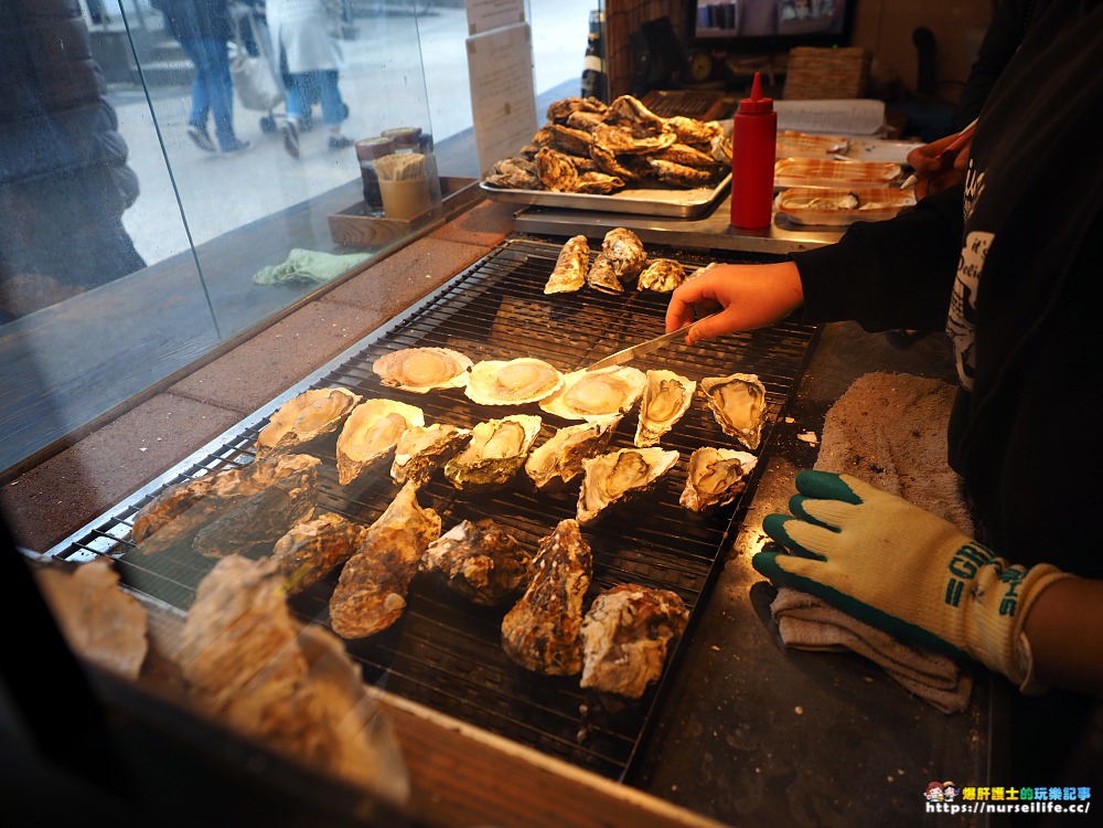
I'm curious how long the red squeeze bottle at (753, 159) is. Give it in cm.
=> 19.8
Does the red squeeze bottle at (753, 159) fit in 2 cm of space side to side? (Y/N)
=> N.
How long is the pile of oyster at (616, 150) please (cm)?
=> 34.9
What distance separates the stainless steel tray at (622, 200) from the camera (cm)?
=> 126.1
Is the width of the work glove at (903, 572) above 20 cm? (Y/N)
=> N.
